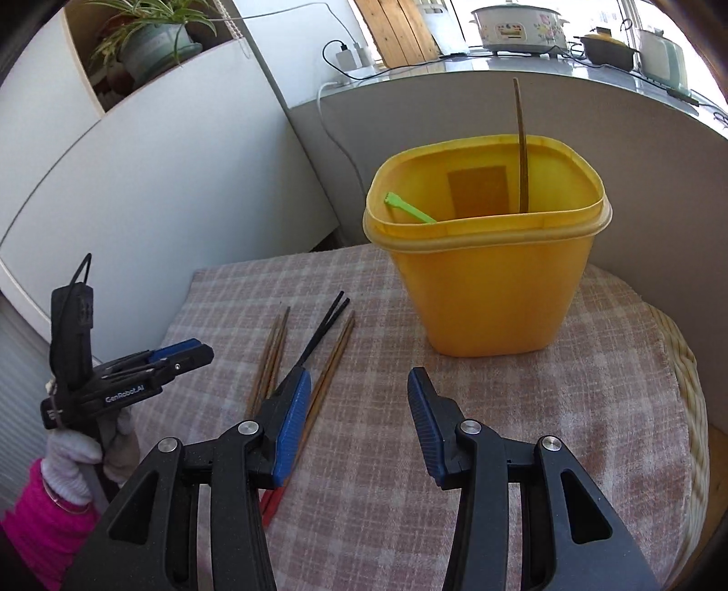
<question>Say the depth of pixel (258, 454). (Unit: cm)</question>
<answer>6.8</answer>
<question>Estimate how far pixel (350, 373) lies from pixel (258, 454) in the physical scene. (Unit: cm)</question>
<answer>18.3</answer>
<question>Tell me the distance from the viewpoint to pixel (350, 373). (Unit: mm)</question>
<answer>249</answer>
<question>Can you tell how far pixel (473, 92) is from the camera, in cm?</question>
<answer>22.7</answer>
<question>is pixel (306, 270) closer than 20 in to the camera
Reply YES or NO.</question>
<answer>YES.</answer>
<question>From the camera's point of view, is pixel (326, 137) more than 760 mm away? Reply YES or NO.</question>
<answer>NO.</answer>
